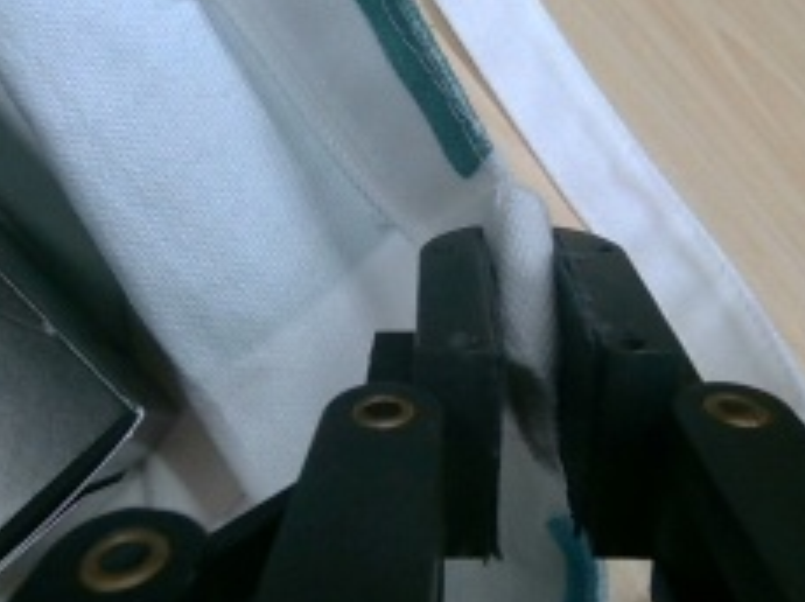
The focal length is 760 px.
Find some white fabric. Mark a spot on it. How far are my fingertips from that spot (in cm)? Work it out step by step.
Where the fingertips would meet: pixel (510, 288), depth ≈ 11.2 cm
White fabric: pixel (617, 194), depth ≈ 20.7 cm
Ahead = object depth − fingertip depth = 20.7 − 11.2 = 9.5 cm
Right of the fingertips ≈ 3.7 cm
Down from the fingertips ≈ -2.0 cm
Straight-line distance = √(ahead² + right² + down²) = √(9.5² + 3.7² + (-2.0)²) = 10.4 cm
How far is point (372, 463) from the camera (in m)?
0.064
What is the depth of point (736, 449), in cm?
6.5
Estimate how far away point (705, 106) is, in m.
0.224
